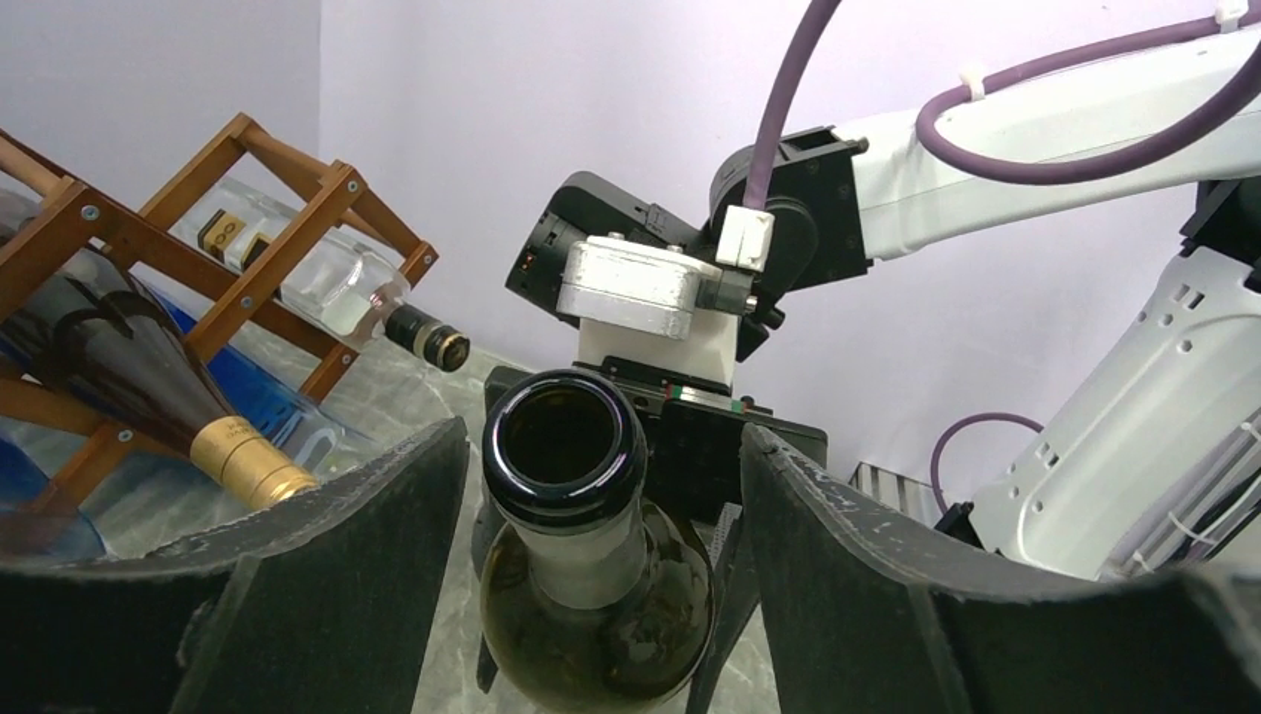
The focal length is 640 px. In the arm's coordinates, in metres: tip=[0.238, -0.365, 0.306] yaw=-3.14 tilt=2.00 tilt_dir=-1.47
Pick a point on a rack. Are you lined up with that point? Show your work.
Rack: pixel (81, 216)
Where the gripper would land if it went straight down: (556, 624)
Gap right in the picture ≈ -0.262 m
Gap up in the picture ≈ 0.182 m
Picture right, in the arm's axes = (cos(yaw), sin(yaw)) = (cos(-3.14), sin(-3.14)) = (-1.000, -0.002)
Picture up, in the arm's axes = (-sin(yaw), cos(yaw)) = (0.002, -1.000)
Move = gap right × picture right + gap up × picture up = -0.262 × (-1.000, -0.002) + 0.182 × (0.002, -1.000) = (0.262, -0.181) m
New position = tip + move = (0.238, -0.365) + (0.262, -0.181) = (0.500, -0.546) m
Length of the move = √(0.262² + (-0.181)²) = 0.318 m
Lined up (within 0.02 m)? 0.318 ≥ 0.02, so no
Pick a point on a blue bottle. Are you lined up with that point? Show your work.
Blue bottle: pixel (49, 534)
Where the gripper would land if it went straight down: (556, 624)
Gap right in the picture ≈ -0.250 m
Gap up in the picture ≈ 0.119 m
Picture right, in the arm's axes = (cos(yaw), sin(yaw)) = (cos(-3.14), sin(-3.14)) = (-1.000, -0.002)
Picture up, in the arm's axes = (-sin(yaw), cos(yaw)) = (0.002, -1.000)
Move = gap right × picture right + gap up × picture up = -0.250 × (-1.000, -0.002) + 0.119 × (0.002, -1.000) = (0.250, -0.118) m
New position = tip + move = (0.238, -0.365) + (0.250, -0.118) = (0.488, -0.483) m
Length of the move = √(0.250² + (-0.118)²) = 0.276 m
Lined up (within 0.02 m)? 0.276 ≥ 0.02, so no
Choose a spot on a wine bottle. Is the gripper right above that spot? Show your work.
Wine bottle: pixel (597, 580)
Where the gripper would land if it went straight down: (556, 624)
Gap right in the picture ≈ 0.005 m
Gap up in the picture ≈ -0.019 m (as if seen from straight overhead; perspective puts the point's pixel above the landing spot)
Picture right, in the arm's axes = (cos(yaw), sin(yaw)) = (cos(-3.14), sin(-3.14)) = (-1.000, -0.002)
Picture up, in the arm's axes = (-sin(yaw), cos(yaw)) = (0.002, -1.000)
Move = gap right × picture right + gap up × picture up = 0.005 × (-1.000, -0.002) + (-0.019) × (0.002, -1.000) = (-0.005, 0.019) m
New position = tip + move = (0.238, -0.365) + (-0.005, 0.019) = (0.233, -0.346) m
Length of the move = √((-0.005)² + 0.019²) = 0.01965 m
Lined up (within 0.02 m)? 0.01965 < 0.02, so yes
